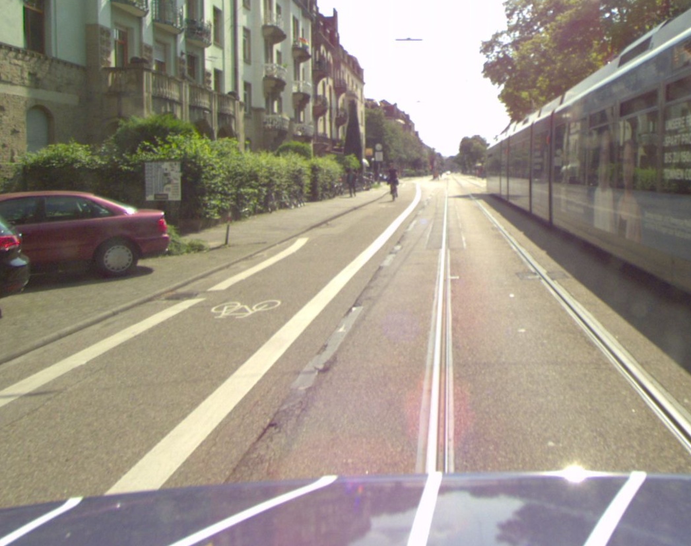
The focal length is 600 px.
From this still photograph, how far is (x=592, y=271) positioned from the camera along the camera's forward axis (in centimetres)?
941

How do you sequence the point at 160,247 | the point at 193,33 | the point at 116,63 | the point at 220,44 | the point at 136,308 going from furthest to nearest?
1. the point at 220,44
2. the point at 193,33
3. the point at 116,63
4. the point at 160,247
5. the point at 136,308

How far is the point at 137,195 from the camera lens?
17.0 metres

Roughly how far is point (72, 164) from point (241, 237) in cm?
521

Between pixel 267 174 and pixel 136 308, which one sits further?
pixel 267 174

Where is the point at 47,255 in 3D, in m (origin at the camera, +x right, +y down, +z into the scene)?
(-4.30, -0.34, 9.77)

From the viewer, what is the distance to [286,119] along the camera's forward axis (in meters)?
41.4

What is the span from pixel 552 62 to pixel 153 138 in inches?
797

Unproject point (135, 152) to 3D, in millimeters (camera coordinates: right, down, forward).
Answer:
(-5873, -3551, 18067)

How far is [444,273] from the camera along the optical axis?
985 cm

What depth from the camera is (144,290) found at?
9912 millimetres

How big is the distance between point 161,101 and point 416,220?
10699mm

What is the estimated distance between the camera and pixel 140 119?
72.0ft

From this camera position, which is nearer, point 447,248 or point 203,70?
point 447,248

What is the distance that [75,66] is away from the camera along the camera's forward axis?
21.4m

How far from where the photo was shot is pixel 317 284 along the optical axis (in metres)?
9.60

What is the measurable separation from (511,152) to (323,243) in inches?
400

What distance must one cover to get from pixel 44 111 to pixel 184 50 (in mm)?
9533

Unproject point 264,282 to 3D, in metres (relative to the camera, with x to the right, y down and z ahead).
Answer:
(-1.22, 0.11, 10.15)

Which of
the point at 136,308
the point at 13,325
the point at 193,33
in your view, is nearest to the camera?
the point at 13,325

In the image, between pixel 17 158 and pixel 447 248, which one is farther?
pixel 17 158

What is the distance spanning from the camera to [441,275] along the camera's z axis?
989 cm

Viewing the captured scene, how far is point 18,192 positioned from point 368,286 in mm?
14374
